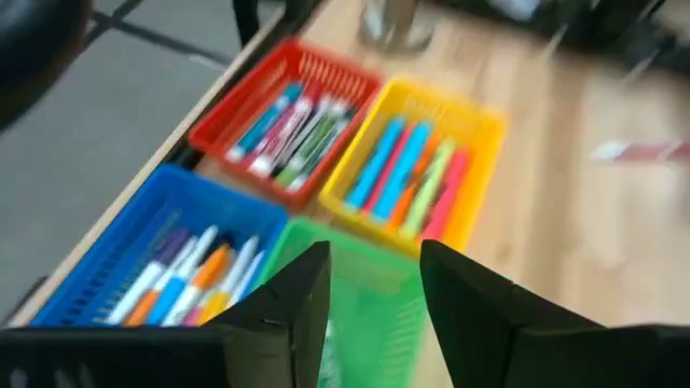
[request] Straight-line distance, gripper fingertips to the purple cap at pixel x=176, y=240?
[reply] The purple cap at pixel x=176, y=240 sits 232 millimeters from the gripper's fingertips.
[request] Along the gripper frame's vertical axis, how far is the green bin at pixel x=377, y=313 from where the gripper points?
[reply] For the arm to point straight at the green bin at pixel x=377, y=313, its up/down shift in the gripper's own frame is 128 millimeters down.
[request] Is the gripper lined up with the blue marker at pixel x=370, y=172 to within 20 millimeters?
[reply] No.
